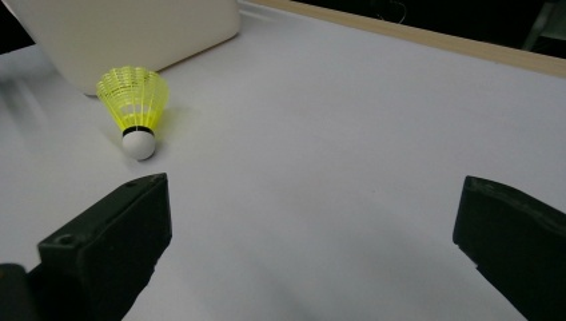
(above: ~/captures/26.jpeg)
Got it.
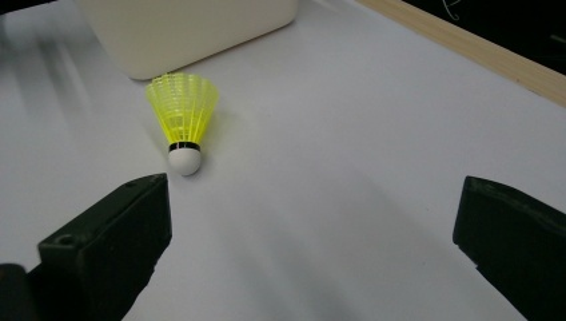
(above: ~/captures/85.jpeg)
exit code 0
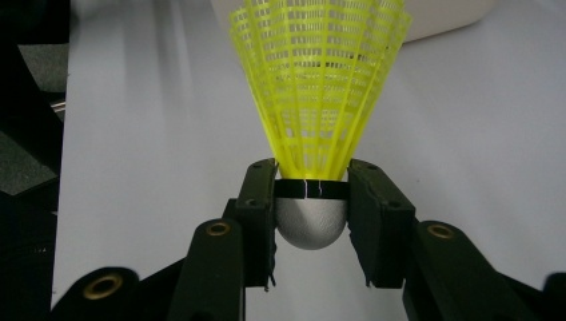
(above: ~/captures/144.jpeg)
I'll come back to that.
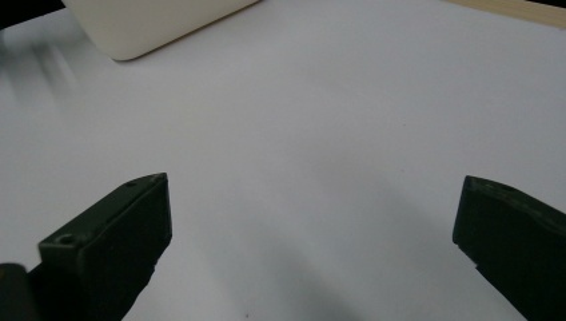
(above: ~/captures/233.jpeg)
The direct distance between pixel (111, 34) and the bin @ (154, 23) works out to 47 mm.
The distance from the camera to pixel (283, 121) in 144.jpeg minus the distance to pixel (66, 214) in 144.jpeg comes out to -138 mm.
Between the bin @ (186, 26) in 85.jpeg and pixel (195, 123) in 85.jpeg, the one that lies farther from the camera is the bin @ (186, 26) in 85.jpeg.
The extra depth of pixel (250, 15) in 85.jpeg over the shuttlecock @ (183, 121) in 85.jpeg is 96 mm.
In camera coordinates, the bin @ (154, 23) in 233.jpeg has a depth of 333 mm.
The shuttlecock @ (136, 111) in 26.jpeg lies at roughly 262 mm from the camera.
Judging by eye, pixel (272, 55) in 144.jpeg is 75 mm from the camera.
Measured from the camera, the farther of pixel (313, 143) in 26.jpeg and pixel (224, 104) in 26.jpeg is pixel (224, 104) in 26.jpeg.
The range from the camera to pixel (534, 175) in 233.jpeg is 180 mm.
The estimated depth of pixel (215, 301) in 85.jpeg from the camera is 194 mm.
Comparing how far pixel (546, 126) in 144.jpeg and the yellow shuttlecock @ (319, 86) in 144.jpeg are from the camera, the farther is pixel (546, 126) in 144.jpeg.
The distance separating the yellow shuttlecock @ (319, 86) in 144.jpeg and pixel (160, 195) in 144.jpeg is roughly 181 mm.
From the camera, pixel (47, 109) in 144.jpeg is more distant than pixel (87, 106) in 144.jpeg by 122 mm.
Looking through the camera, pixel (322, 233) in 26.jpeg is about 192 mm away.
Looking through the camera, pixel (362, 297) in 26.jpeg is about 161 mm away.
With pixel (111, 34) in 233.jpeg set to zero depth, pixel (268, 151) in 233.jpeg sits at -90 mm.
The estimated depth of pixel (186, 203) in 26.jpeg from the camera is 222 mm.
